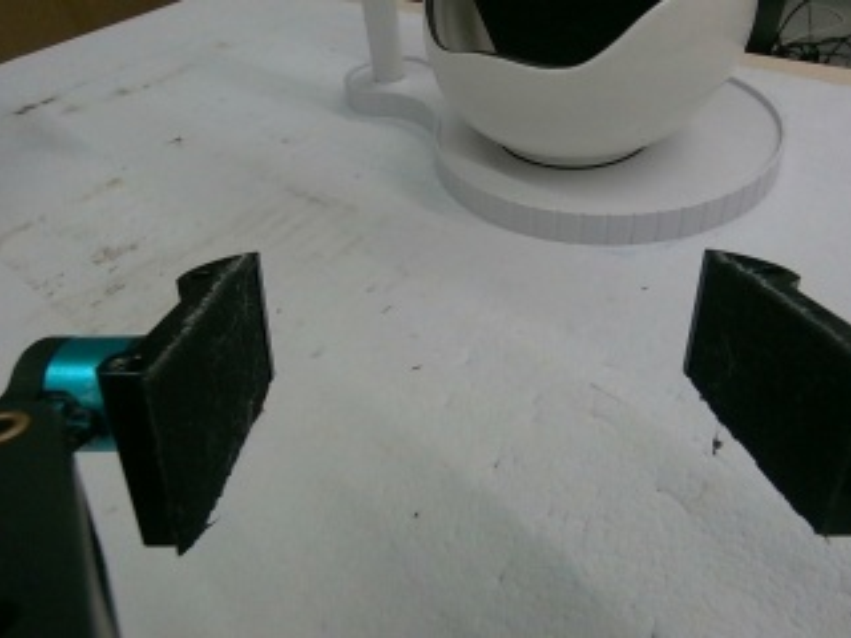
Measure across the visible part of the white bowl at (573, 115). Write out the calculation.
Real span ≈ 11.2 cm
Edges: (440, 83), (722, 83)
Apparent span = 722 - 440 = 282 px
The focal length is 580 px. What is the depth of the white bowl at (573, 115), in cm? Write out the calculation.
Depth = focal length × real span / apparent span = 580 × 11.2 / 282 = 23.0 cm
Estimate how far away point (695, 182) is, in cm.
24.3
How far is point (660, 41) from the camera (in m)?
0.197
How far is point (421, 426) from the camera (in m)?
0.184
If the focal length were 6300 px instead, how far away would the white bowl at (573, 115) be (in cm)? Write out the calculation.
Depth = focal length × real span / apparent span = 6300 × 11.2 / 282 = 250.2 cm
